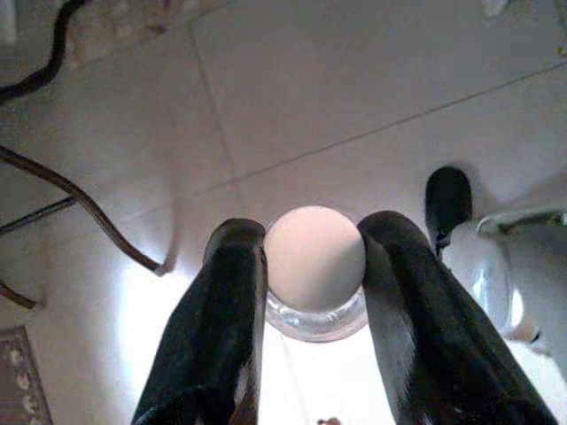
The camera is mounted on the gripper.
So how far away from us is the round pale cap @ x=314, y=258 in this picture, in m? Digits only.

0.090

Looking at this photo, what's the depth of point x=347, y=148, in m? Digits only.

0.594

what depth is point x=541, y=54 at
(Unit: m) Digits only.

0.532

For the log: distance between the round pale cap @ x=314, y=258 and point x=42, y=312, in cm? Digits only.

85.4

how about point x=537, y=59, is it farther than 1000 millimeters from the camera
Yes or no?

no

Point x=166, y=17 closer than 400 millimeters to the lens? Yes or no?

no

